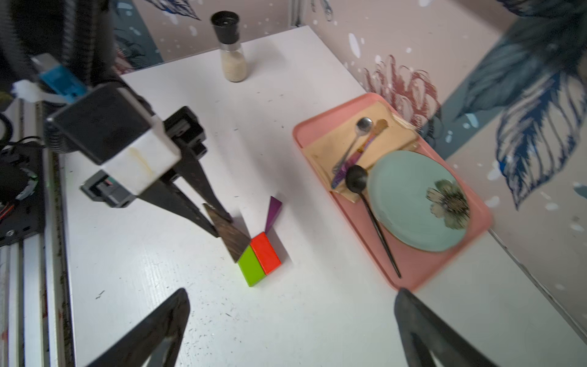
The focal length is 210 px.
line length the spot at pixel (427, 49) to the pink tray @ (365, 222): 353 mm
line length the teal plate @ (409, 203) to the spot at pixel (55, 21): 491 mm
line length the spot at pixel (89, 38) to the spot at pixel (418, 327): 236 mm
